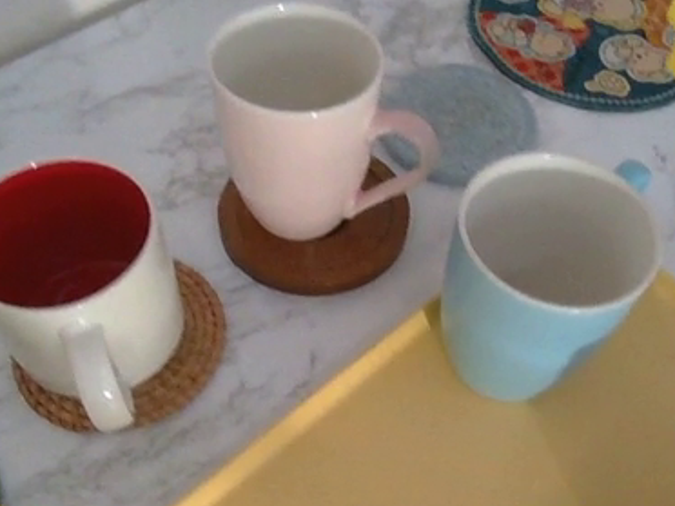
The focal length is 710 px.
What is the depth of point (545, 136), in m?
0.466
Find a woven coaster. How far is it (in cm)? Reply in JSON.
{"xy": [193, 365], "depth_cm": 35.5}
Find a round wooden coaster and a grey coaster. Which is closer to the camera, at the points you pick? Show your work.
Round wooden coaster: pixel (338, 262), depth ≈ 39.0 cm
Grey coaster: pixel (479, 113), depth ≈ 46.5 cm
Depths: 39.0 < 46.5
Answer: round wooden coaster
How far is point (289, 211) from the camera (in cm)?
36.7
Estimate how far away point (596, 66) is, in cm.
50.4
